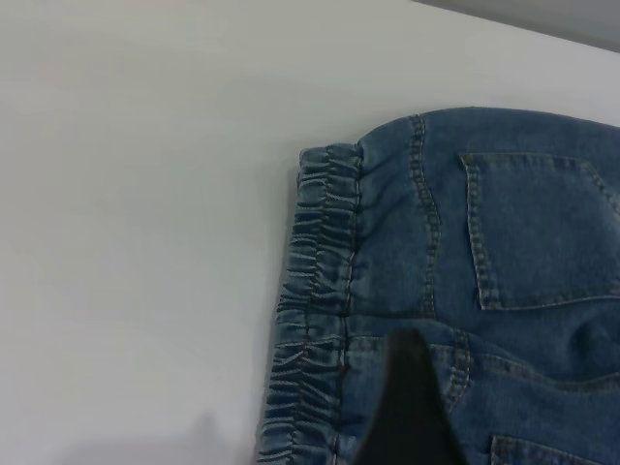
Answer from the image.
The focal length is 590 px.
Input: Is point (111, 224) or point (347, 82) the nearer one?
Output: point (111, 224)
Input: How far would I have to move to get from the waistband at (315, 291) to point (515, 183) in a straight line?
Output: about 17.7 cm
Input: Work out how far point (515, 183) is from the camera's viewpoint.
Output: about 43.0 cm
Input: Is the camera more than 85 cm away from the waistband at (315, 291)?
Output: no
